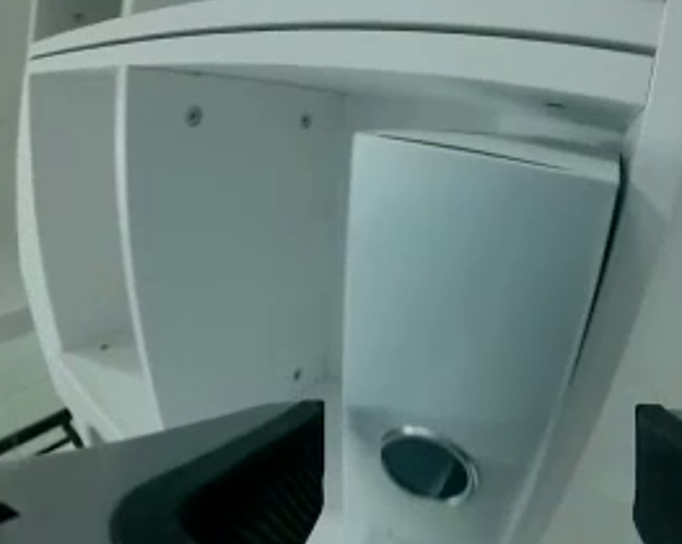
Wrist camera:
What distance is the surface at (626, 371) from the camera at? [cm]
Approx. 31.4 centimetres.

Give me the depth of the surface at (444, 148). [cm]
Approx. 9.0 centimetres.

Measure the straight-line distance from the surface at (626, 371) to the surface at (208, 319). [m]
Approx. 0.405 metres.

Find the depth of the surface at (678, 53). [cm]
Approx. 6.7 centimetres.

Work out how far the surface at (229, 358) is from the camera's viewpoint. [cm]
Approx. 41.7 centimetres.

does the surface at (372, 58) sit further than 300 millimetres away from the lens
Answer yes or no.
No.

